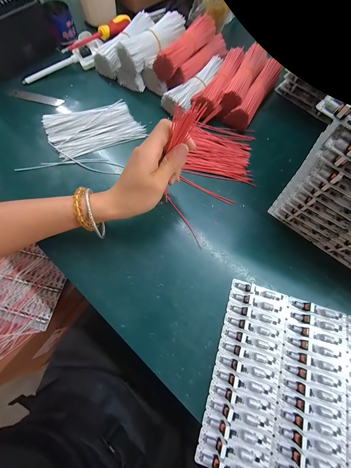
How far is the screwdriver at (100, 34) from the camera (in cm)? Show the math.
Edges: (63, 52), (127, 14)
True size across the line of sight ~ 14.5 cm
Size in pixels = sqrt((127 - 63)**2 + (52 - 14)**2) = 74 px
Focal length ~ 200 px
Distance from the camera = focal length * true size / size in pixels = 200 * 14.5 / 74 = 39.2 cm
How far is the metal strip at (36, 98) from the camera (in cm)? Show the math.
Edges: (8, 92), (63, 103)
True size across the line of sight ~ 10.3 cm
Size in pixels = sqrt((63 - 8)**2 + (103 - 92)**2) = 56 px
Distance from the camera = focal length * true size / size in pixels = 200 * 10.3 / 56 = 36.8 cm
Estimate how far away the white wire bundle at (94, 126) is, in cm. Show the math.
Edges: (48, 142), (141, 124)
True size across the line of sight ~ 16.4 cm
Size in pixels = sqrt((141 - 48)**2 + (142 - 124)**2) = 95 px
Distance from the camera = focal length * true size / size in pixels = 200 * 16.4 / 95 = 34.5 cm
